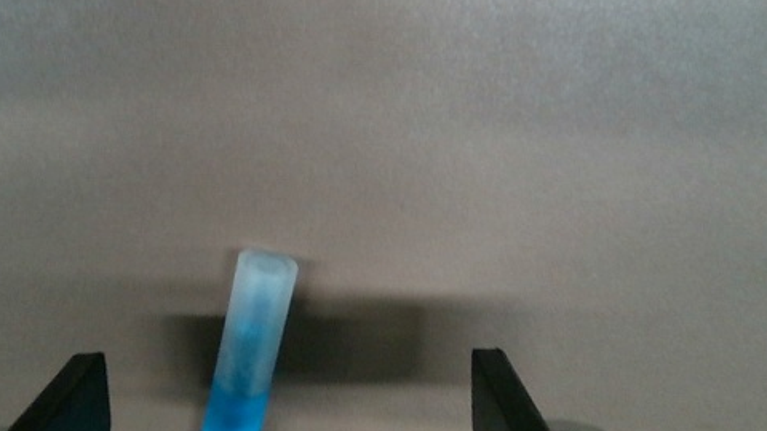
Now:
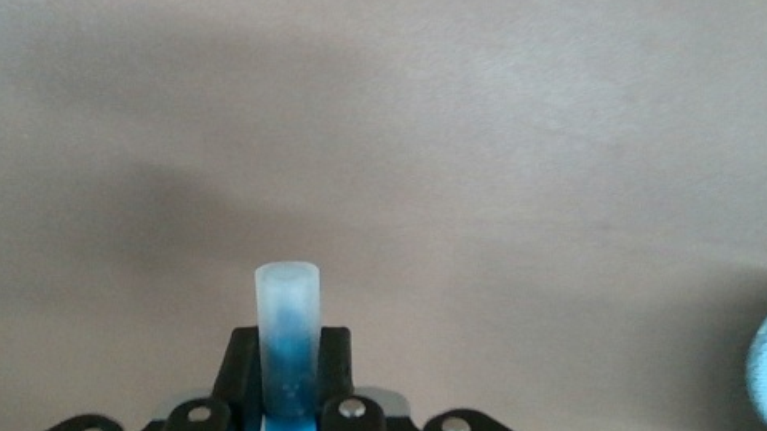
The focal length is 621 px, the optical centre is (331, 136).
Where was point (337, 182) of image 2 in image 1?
out of view
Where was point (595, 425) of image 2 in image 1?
out of view
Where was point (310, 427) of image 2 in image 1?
moved
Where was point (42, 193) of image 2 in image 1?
[257, 56]
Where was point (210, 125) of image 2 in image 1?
out of view
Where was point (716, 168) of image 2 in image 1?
out of view
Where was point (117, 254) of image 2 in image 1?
[409, 142]
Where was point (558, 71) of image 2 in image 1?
out of view
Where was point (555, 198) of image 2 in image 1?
out of view
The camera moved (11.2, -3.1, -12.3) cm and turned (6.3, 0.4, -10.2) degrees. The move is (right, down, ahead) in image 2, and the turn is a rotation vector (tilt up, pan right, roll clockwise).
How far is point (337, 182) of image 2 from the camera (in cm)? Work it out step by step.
Same point in image 1: out of view, so can't triangulate
Estimated depth ~ 27.0 cm
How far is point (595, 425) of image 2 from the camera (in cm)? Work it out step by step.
Same point in image 1: out of view, so can't triangulate
Estimated depth ~ 27.9 cm
